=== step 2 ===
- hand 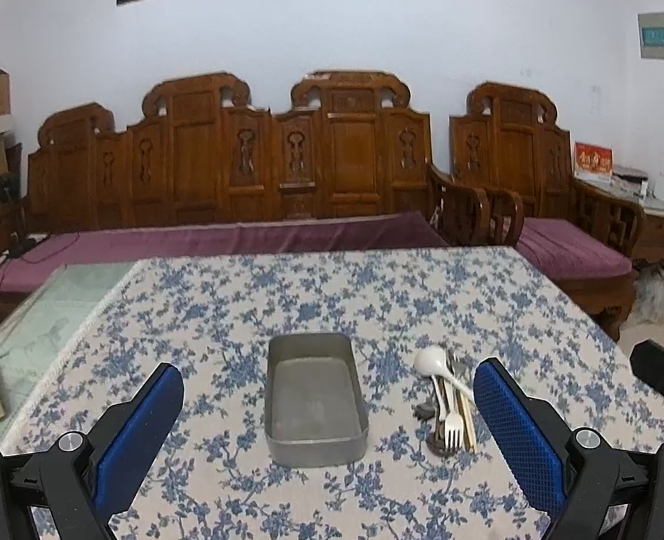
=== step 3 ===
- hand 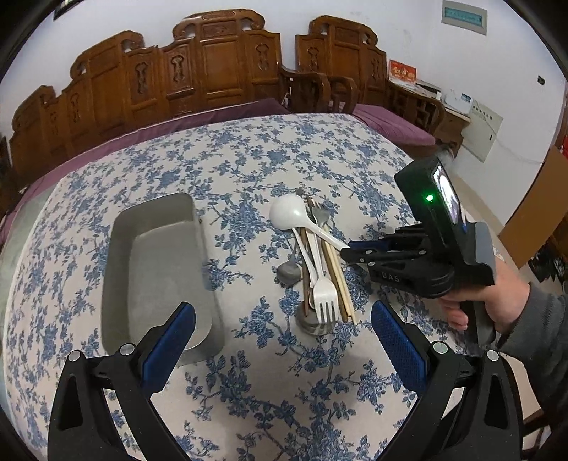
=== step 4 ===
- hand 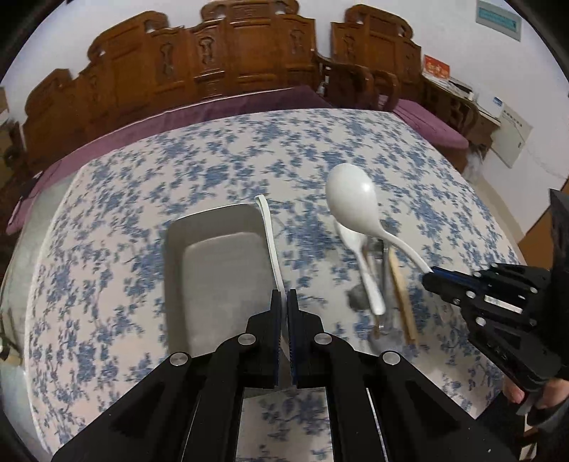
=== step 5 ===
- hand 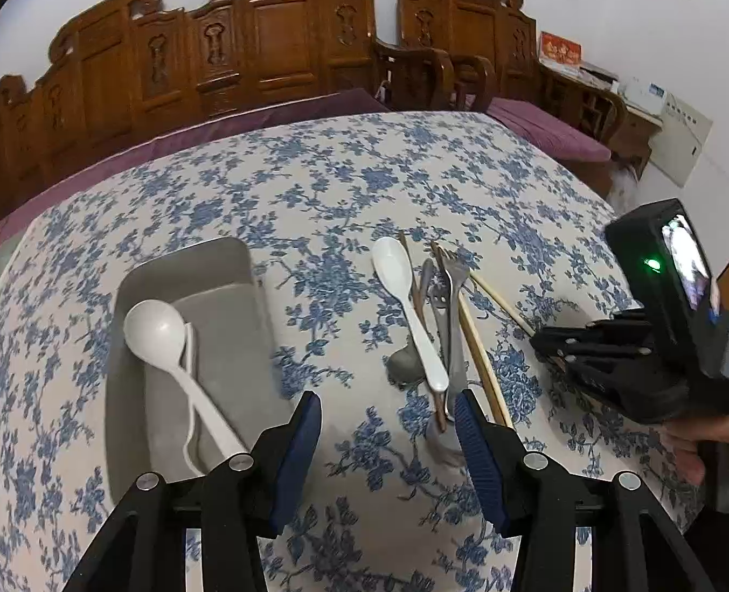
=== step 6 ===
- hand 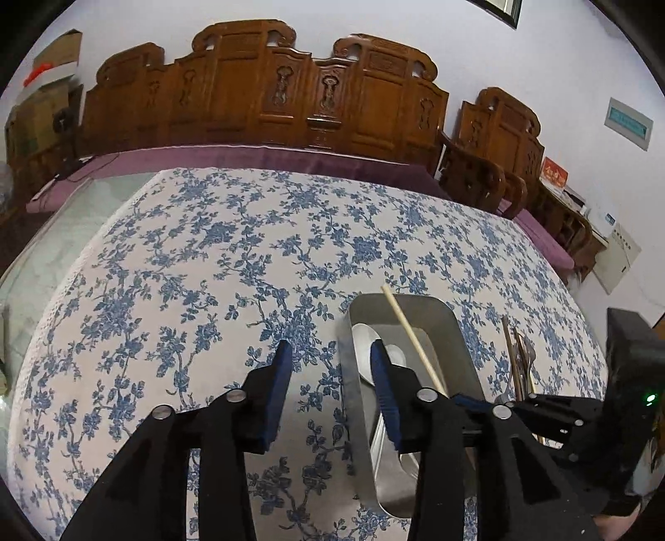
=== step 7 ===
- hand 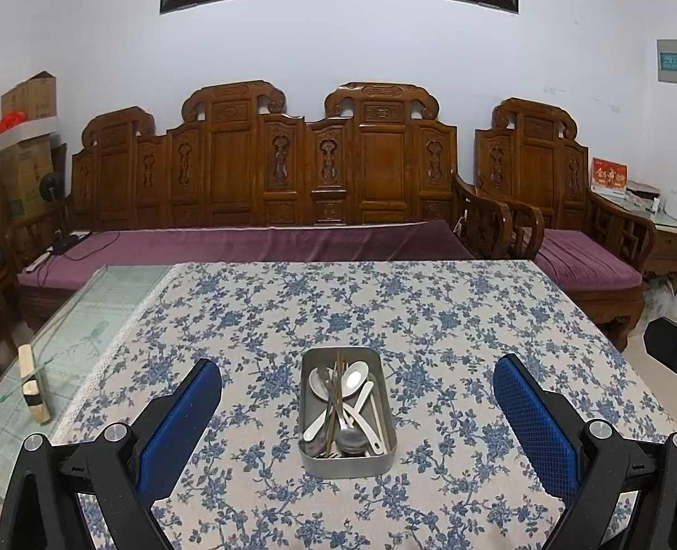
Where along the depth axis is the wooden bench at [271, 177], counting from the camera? 147.9 centimeters
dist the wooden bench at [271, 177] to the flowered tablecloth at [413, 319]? 106.1 centimeters
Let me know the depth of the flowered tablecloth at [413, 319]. 69.1 centimeters
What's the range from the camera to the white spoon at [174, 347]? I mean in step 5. 23.2 centimeters
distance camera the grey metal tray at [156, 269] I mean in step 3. 24.9 centimeters
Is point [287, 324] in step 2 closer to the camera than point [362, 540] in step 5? No
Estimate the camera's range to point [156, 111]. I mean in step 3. 90.5 centimeters
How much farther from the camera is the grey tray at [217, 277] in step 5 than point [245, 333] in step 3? 6.6 centimeters
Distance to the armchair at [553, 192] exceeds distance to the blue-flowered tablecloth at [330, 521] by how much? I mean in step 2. 122.7 centimeters
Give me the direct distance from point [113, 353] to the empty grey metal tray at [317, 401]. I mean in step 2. 38.2 centimeters
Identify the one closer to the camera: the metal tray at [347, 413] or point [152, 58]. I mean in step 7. The metal tray at [347, 413]
